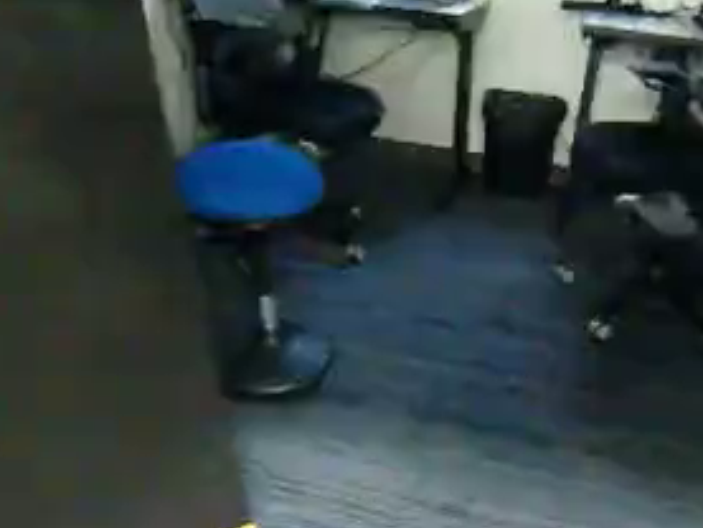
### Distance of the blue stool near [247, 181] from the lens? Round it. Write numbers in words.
One hundred forty-four centimetres.

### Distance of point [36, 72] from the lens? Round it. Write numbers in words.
Sixty-five centimetres.

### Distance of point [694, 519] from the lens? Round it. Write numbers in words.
One hundred nineteen centimetres.

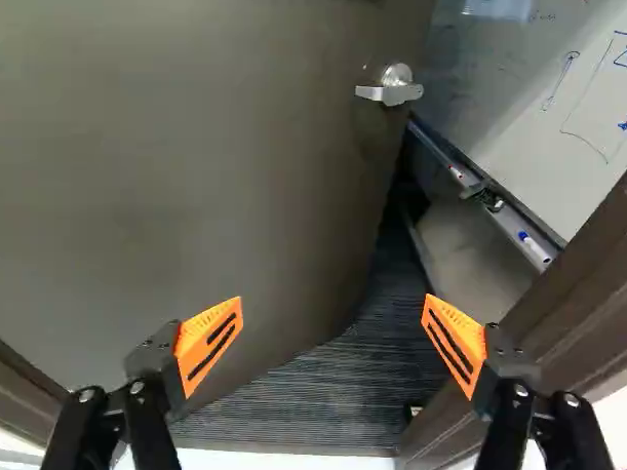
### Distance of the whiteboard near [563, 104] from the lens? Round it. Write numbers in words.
Sixty-four centimetres.

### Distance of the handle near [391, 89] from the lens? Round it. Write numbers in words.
Fifty-one centimetres.

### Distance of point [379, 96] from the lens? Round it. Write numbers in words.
Fifty-one centimetres.

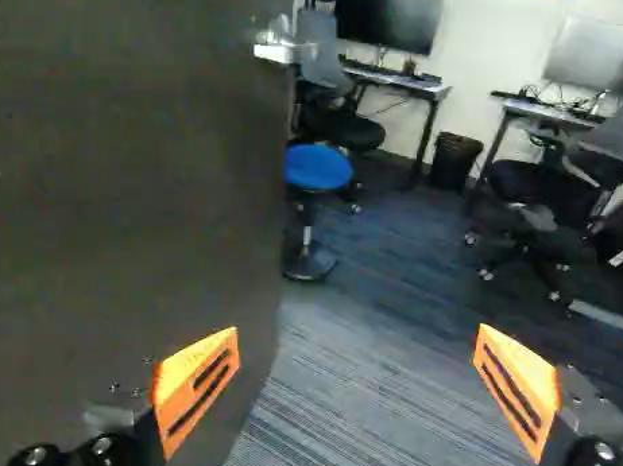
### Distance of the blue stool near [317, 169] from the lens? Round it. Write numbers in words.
One hundred thirty-one centimetres.

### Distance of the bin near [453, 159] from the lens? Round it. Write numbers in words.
Two hundred sixty-two centimetres.

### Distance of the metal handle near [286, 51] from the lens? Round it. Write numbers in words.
Fifty-five centimetres.

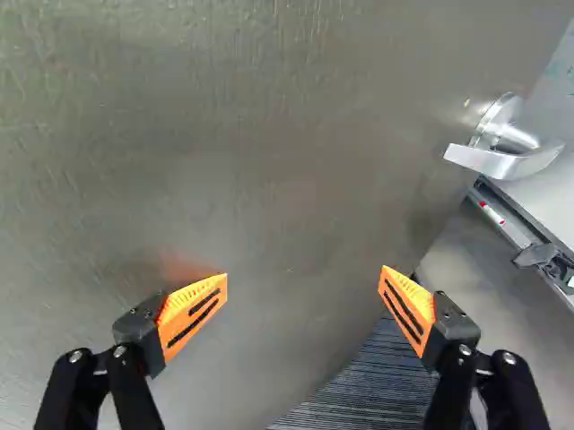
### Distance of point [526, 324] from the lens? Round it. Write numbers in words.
Seventy-five centimetres.

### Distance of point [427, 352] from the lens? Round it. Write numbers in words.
Twelve centimetres.

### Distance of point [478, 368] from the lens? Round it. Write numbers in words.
Ten centimetres.

